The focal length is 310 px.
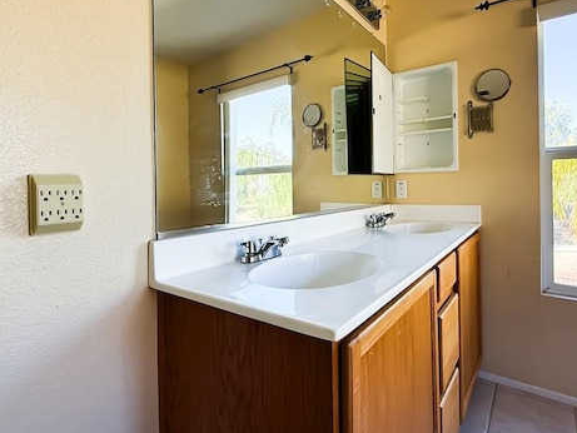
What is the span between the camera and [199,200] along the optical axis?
3.43ft

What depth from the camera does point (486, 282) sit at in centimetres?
173

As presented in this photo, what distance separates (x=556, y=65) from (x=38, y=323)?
2.27 m

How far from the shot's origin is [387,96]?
191 cm

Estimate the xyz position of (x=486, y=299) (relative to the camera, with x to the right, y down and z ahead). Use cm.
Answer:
(116, 48, 173)

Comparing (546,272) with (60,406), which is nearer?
(60,406)

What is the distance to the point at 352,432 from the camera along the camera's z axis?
2.05 feet

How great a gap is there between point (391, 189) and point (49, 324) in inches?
72.9

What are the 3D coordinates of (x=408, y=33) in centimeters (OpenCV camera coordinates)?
(81, -123, 190)

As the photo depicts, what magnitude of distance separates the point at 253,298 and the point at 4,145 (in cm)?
58

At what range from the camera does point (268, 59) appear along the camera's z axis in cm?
127

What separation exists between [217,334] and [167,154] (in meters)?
0.51

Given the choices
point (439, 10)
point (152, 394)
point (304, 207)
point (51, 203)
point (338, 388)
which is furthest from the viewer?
point (439, 10)

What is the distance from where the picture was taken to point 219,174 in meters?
1.11

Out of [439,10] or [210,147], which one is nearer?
[210,147]

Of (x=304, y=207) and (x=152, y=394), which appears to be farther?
(x=304, y=207)

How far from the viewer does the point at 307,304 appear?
0.68 meters

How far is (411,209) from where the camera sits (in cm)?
199

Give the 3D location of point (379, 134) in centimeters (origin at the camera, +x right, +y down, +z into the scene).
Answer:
(57, -51, 184)

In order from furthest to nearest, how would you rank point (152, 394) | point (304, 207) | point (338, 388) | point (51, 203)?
point (304, 207), point (152, 394), point (51, 203), point (338, 388)

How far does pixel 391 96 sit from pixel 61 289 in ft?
6.34

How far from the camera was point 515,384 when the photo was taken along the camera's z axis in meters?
1.66

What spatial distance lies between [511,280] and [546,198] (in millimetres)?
493
